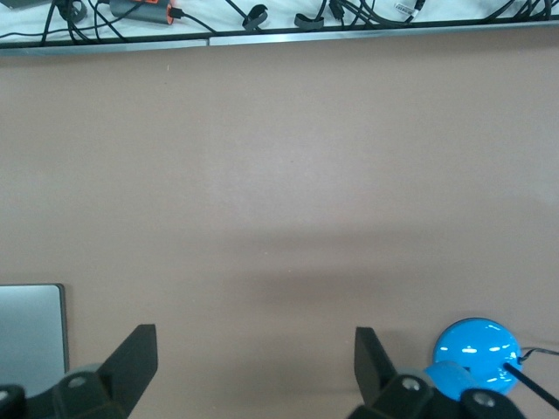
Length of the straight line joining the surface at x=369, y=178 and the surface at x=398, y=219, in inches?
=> 3.3 in.
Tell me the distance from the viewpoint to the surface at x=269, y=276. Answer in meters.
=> 0.567 m.
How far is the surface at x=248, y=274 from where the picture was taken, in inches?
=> 22.4 in.
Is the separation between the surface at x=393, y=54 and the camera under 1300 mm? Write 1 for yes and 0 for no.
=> 1
